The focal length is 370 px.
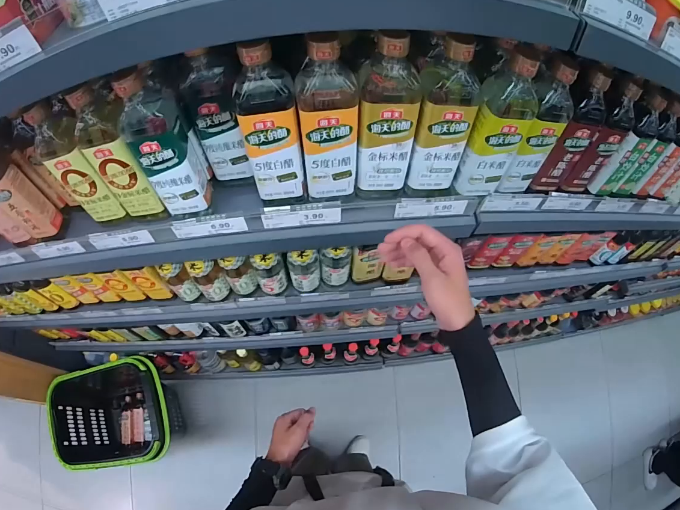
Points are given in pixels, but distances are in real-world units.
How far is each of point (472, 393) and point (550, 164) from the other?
0.328m

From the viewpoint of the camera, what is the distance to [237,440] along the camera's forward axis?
1.305 metres

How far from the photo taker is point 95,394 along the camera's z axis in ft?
4.183

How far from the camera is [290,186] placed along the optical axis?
459 millimetres

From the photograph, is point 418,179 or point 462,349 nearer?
point 462,349

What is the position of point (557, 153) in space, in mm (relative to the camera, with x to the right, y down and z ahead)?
(305, -141, 432)

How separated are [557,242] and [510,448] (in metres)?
0.507

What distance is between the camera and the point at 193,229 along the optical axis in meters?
0.459

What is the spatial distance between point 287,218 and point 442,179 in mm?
211

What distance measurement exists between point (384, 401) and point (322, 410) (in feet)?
0.855

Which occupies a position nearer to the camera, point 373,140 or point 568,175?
point 373,140

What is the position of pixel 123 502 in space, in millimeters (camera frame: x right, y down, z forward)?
(-933, 1120, 1168)

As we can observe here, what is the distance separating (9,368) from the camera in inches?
33.17

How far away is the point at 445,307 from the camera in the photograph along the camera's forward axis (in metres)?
0.371

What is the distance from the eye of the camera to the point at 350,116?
0.367 meters

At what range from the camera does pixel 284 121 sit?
36.8 cm

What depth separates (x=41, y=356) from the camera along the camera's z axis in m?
1.017

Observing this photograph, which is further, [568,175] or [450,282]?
[568,175]

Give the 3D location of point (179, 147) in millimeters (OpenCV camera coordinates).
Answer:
(-177, -124, 376)

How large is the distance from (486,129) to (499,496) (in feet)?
1.365

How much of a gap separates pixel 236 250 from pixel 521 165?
1.534 ft
